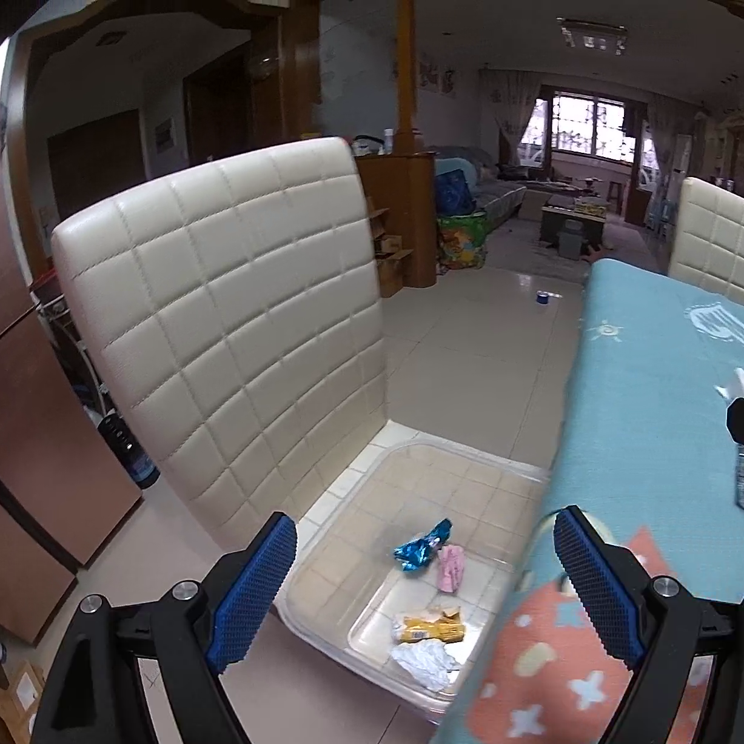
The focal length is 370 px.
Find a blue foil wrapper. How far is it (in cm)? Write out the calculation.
Position in the image: (421, 547)
Opposite edges: (402, 563), (450, 534)
Apparent size = √((450 − 402)² + (563 − 534)²) = 56 px
Physical size ≈ 7.5 cm
Depth = focal length × physical size / apparent size = 370 × 7.5 / 56 = 49.6 cm
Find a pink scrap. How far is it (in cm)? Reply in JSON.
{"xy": [451, 566], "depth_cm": 45.7}
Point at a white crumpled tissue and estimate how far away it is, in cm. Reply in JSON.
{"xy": [426, 664], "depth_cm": 35.8}
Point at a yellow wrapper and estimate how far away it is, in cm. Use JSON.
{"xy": [428, 627], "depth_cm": 39.2}
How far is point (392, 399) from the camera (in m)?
1.477
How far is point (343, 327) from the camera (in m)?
0.495
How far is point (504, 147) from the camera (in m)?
4.541
